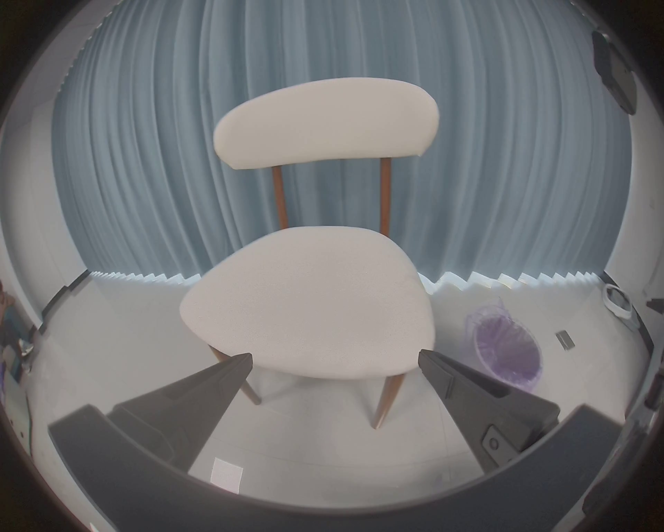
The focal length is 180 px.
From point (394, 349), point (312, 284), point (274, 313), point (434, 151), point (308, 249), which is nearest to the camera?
point (394, 349)

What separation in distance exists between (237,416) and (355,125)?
2.700 feet

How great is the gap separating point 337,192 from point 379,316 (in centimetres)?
57.6

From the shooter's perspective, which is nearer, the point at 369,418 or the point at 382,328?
the point at 382,328

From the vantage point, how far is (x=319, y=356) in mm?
188

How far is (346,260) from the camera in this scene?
32.9cm

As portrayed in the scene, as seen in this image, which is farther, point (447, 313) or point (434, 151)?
point (447, 313)

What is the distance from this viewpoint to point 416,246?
80.0 centimetres

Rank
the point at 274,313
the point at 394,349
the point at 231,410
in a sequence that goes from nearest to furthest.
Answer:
1. the point at 394,349
2. the point at 274,313
3. the point at 231,410

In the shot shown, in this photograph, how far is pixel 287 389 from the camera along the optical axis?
507 millimetres

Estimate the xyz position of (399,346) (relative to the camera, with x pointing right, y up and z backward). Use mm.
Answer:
(78, -91, -186)

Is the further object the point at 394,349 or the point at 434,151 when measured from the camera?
the point at 434,151

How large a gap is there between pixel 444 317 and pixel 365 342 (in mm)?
702

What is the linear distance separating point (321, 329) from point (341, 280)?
0.095 metres

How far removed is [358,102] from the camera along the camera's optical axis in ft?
0.843

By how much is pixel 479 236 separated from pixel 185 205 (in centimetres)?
146.5

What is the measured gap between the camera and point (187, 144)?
0.530m

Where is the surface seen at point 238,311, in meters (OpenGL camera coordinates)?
(-0.136, -0.065, -0.242)

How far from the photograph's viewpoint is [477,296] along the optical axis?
77.4 cm

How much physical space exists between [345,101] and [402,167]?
1.336ft

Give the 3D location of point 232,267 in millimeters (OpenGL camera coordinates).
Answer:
(-194, -1, -327)

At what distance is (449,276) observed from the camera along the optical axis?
2.931 ft

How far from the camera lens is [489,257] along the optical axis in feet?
2.570
